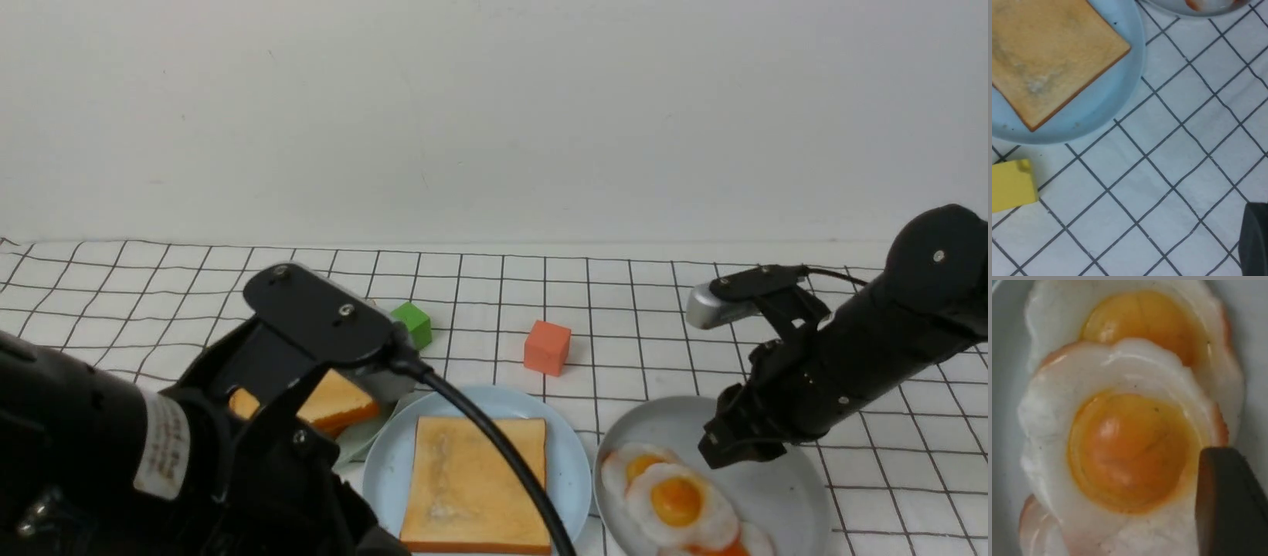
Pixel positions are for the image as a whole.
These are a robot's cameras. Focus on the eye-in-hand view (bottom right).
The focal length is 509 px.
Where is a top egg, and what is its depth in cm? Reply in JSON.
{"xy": [1130, 449], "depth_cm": 15.4}
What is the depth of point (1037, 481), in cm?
17.4
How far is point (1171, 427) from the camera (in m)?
0.153
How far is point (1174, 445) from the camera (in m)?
0.153
